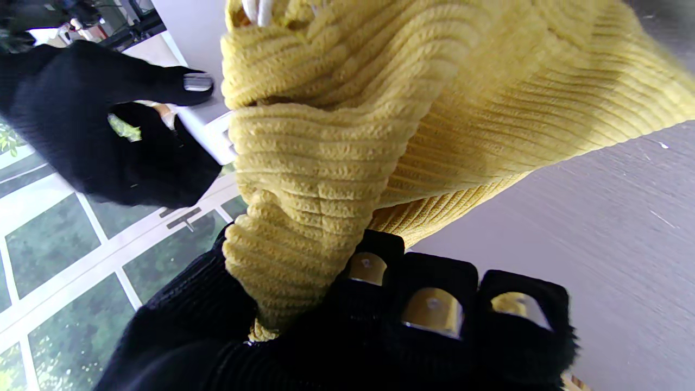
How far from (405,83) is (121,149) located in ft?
0.61

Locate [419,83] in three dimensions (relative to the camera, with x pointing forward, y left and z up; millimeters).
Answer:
(85, -23, 36)

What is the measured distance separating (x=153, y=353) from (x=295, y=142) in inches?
2.65

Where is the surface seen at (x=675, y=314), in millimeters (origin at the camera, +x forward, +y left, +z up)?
(241, -281, -89)

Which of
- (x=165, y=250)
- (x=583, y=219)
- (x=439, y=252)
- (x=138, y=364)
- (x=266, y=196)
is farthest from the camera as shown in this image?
(x=165, y=250)

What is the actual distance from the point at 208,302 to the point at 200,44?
30.39 inches

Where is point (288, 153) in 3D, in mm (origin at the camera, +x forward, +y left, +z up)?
(88, 15, 16)

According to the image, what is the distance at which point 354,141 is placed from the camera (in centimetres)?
8.6

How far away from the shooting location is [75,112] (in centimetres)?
16.4

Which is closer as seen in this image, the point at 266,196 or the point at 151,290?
the point at 266,196

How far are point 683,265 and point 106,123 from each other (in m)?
0.40

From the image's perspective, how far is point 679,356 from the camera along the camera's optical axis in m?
0.26

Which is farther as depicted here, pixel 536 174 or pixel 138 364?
pixel 536 174

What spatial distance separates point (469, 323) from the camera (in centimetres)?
8.6

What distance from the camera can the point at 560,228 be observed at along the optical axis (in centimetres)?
27.6

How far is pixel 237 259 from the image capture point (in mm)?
91

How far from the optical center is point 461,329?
3.29 inches

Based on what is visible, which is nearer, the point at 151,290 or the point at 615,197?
the point at 615,197

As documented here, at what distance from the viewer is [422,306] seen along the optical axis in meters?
0.09

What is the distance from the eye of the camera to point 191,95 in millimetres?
178

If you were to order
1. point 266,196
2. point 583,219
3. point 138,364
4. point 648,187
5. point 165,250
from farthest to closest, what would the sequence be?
1. point 165,250
2. point 583,219
3. point 648,187
4. point 266,196
5. point 138,364

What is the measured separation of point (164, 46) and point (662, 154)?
1.26 meters

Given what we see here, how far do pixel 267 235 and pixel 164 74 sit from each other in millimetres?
140
